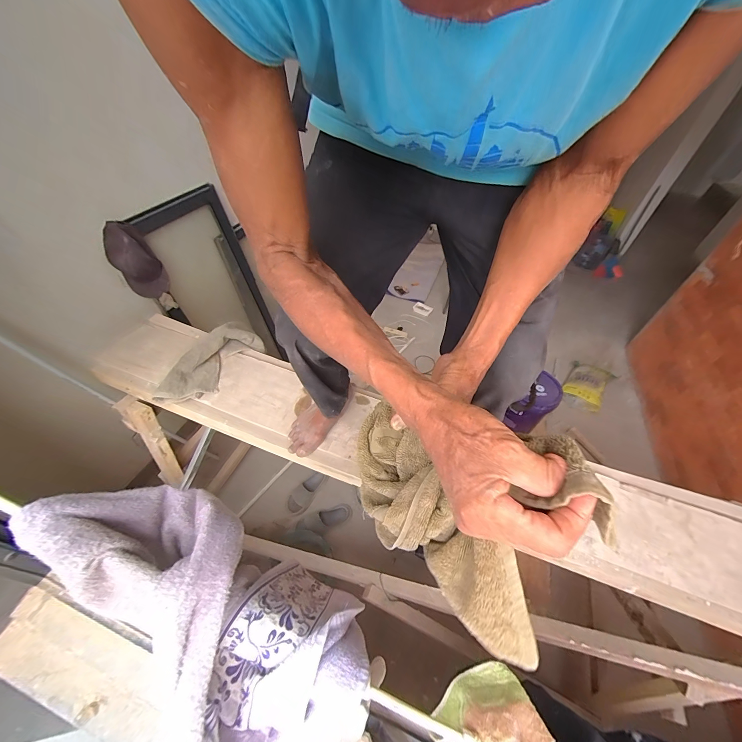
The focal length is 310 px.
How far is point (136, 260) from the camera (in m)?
1.129
